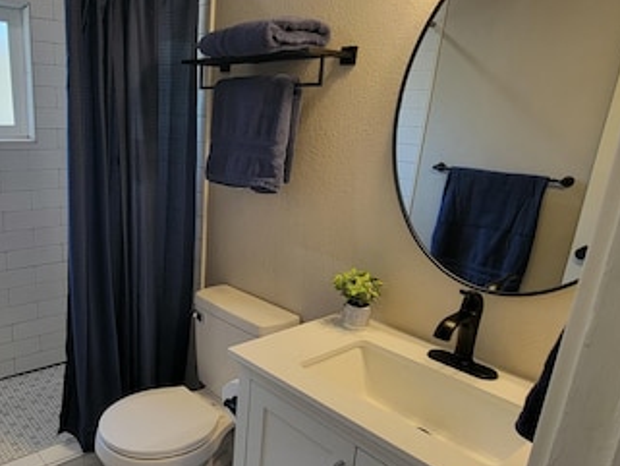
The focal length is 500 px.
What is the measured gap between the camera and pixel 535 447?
1.45ft

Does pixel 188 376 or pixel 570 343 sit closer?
pixel 570 343

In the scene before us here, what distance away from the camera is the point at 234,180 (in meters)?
1.75

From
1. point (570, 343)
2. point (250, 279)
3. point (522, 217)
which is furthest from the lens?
point (250, 279)

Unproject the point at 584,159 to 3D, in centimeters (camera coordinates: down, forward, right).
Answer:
(-16, 127, 58)

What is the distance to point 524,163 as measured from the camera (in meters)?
1.36

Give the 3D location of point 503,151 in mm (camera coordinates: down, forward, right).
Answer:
(-198, 1380, 450)

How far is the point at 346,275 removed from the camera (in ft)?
5.21

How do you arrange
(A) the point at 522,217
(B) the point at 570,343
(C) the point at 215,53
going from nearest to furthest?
(B) the point at 570,343, (A) the point at 522,217, (C) the point at 215,53

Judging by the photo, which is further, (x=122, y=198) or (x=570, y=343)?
(x=122, y=198)

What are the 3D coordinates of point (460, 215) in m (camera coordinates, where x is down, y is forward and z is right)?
(-0.04, 1.45, 0.37)

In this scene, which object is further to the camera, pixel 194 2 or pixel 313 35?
pixel 194 2

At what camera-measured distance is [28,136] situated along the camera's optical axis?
2.30 m

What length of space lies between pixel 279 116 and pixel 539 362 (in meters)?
0.99

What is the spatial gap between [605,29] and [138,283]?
5.23 feet

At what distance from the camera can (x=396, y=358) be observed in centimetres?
145

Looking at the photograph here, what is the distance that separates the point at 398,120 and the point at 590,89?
433mm

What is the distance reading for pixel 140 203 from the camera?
6.05ft

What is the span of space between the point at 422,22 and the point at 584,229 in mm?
656

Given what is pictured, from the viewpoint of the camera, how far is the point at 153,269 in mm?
1946

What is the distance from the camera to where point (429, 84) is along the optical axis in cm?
146

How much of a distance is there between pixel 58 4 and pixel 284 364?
2032 mm

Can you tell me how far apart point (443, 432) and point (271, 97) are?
3.59 ft
